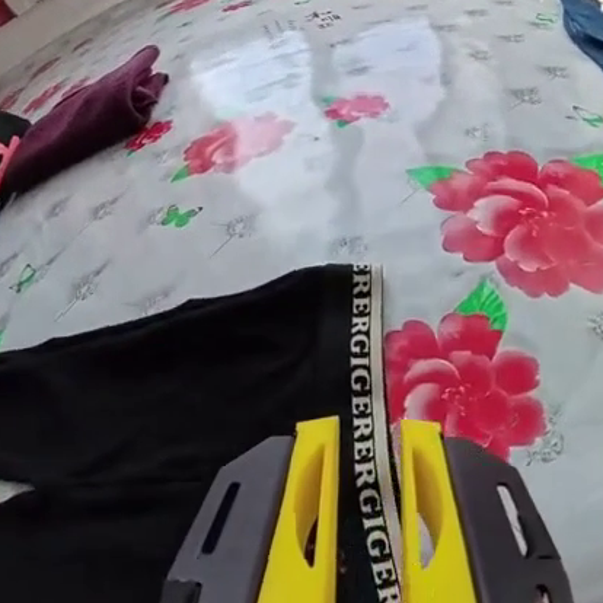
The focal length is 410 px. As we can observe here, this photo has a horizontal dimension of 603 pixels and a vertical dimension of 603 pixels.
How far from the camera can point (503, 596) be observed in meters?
0.053

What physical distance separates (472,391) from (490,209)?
0.207 metres

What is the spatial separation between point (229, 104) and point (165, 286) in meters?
0.378

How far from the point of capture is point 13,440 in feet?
1.245

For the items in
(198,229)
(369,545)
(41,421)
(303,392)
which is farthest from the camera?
(198,229)

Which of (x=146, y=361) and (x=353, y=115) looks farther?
(x=353, y=115)

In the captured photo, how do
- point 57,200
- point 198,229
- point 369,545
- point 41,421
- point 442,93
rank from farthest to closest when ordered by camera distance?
point 57,200
point 442,93
point 198,229
point 41,421
point 369,545

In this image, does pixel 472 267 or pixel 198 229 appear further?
pixel 198 229

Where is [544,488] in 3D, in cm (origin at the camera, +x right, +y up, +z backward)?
(17.4, -12.3, -23.5)

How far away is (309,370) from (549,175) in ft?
1.152

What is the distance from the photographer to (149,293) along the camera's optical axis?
1.449 ft

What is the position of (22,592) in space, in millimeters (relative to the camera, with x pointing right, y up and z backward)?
(-289, -254, -278)

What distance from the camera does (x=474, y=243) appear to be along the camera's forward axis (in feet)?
1.238

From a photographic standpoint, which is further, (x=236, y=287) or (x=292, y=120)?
(x=292, y=120)

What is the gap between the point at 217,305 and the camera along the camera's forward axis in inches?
15.25

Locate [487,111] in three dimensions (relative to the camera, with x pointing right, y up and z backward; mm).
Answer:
(236, 271, -507)

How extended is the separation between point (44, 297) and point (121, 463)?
11.73 inches

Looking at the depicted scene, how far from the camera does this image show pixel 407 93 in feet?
1.850

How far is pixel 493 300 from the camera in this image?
33.7cm

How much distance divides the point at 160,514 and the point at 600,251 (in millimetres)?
472

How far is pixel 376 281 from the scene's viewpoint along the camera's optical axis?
0.359 metres

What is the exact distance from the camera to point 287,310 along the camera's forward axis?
0.366 meters

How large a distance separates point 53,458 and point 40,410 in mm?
66
